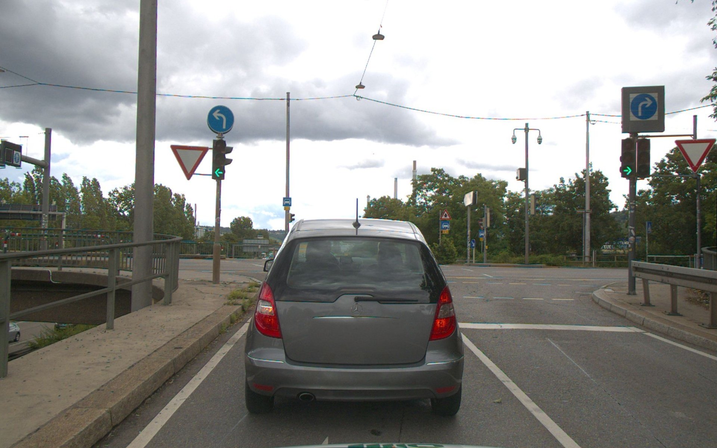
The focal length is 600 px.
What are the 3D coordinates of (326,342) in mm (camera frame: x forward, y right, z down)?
(4390, -273, 845)

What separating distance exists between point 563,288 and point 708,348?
866 centimetres

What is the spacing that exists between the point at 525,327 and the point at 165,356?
572cm

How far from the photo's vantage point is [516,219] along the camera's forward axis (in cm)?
5286

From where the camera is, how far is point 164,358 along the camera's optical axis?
6.00m

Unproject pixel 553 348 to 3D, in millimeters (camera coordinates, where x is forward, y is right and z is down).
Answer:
(7784, 2442, 1574)

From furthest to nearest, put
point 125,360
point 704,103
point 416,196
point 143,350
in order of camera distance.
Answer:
point 416,196 → point 704,103 → point 143,350 → point 125,360

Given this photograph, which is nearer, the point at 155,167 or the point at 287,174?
the point at 155,167

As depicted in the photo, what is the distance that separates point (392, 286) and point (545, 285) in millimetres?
13498

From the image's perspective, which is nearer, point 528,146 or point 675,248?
point 528,146

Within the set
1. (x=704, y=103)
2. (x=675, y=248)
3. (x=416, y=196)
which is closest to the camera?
(x=704, y=103)

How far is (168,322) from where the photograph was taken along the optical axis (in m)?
8.11

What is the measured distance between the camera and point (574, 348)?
7832 millimetres

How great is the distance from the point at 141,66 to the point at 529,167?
69.9ft

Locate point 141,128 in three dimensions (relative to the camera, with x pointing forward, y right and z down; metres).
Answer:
(9.94, -3.68, -1.45)

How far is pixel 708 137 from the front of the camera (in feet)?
44.8

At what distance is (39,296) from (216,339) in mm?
11057

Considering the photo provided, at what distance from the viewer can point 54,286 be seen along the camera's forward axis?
16.4 metres

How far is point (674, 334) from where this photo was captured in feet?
29.7

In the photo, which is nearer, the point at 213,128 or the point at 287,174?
the point at 213,128

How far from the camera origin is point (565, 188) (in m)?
49.0

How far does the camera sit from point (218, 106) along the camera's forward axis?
1370cm

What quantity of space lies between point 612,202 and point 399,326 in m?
49.3
